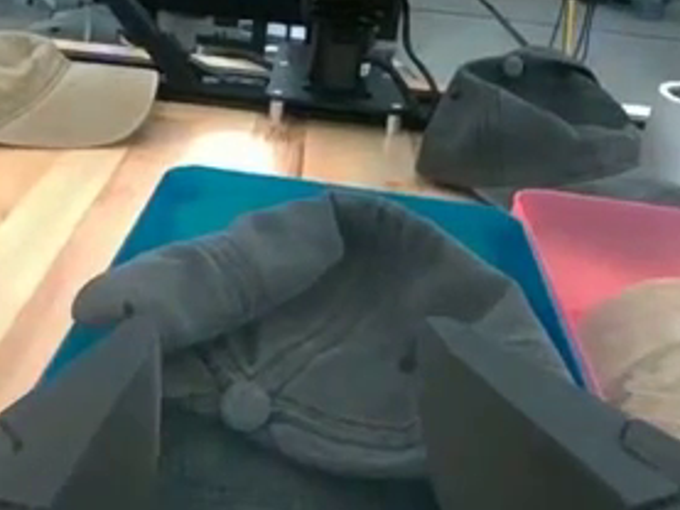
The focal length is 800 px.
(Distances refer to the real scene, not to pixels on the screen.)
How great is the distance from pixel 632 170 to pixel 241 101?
332 mm

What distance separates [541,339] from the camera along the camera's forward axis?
0.279 metres

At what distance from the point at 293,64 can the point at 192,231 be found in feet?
1.327

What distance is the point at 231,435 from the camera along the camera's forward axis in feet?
0.919

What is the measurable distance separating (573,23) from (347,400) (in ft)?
3.843

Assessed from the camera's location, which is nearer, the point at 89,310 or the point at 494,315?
the point at 89,310

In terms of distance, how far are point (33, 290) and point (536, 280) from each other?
25.5 centimetres

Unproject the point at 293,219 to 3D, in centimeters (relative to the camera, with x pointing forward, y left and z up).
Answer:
(30.6, 1.9, 1.4)

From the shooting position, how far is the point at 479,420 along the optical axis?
89 millimetres

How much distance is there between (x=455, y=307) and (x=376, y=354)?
0.034m

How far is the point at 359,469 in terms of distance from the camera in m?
0.266

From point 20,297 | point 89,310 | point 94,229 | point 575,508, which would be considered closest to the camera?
point 575,508

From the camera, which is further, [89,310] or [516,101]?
[516,101]

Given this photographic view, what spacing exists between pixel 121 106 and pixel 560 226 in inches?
13.65

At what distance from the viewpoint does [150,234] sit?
1.264 feet

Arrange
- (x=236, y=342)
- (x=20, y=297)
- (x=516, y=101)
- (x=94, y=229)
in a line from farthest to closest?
(x=516, y=101) > (x=94, y=229) > (x=20, y=297) > (x=236, y=342)

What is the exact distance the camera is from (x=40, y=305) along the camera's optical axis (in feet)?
1.324

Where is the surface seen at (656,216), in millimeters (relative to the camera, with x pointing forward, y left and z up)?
(468, -173, 22)

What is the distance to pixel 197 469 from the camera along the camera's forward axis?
0.272 meters

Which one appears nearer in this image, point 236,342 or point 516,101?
point 236,342

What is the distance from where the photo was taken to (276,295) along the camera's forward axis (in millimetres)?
290

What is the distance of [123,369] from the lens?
8.3 centimetres

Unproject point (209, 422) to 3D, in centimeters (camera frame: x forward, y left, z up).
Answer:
(28.0, 4.7, -5.9)
